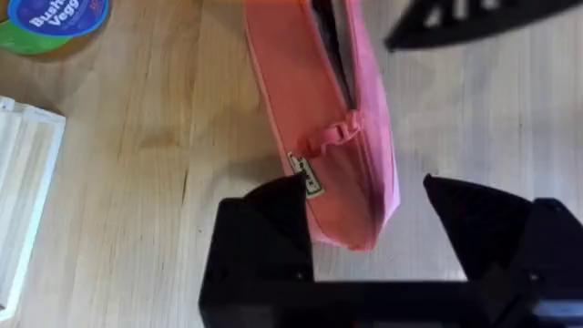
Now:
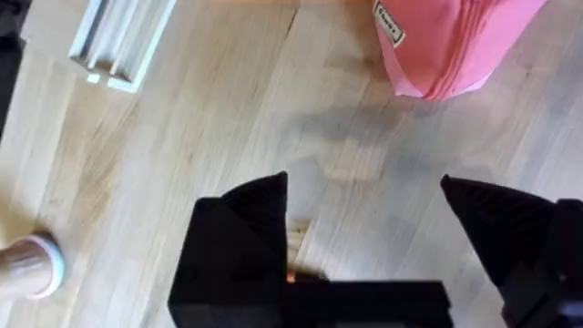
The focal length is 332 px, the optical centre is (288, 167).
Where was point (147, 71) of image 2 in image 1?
[22, 286]
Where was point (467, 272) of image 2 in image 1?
out of view
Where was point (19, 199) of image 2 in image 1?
out of view
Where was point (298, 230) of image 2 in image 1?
out of view
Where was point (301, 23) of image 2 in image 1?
[194, 183]
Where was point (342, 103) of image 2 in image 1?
hidden
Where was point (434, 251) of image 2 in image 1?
out of view
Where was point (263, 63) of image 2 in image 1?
[164, 238]
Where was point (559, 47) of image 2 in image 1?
[453, 144]
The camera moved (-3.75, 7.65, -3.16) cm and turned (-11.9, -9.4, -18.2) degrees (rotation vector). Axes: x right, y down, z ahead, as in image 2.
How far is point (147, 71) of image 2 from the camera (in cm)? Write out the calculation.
Match in image 1: (22, 286)
Lens distortion: small
With the camera's turn undone = (22, 286) rotated by (11.9, 9.4, 18.2) degrees = (96, 137)
Parallax in y = 137 - 71 = 66 px
Pixels from centre = 137 - 167 = -30 px
Depth = (focal length × move down - pixels from centre × move ahead) / parallax = (332 × 7.65 - (-30) × (-3.16)) / 66 = (2539.8 - 94.8) / 66 = 2445 / 66 = 37.0 cm
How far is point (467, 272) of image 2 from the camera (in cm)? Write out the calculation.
Match in image 1: out of view, so can't triangulate
Depth by eye ≈ 28.8 cm
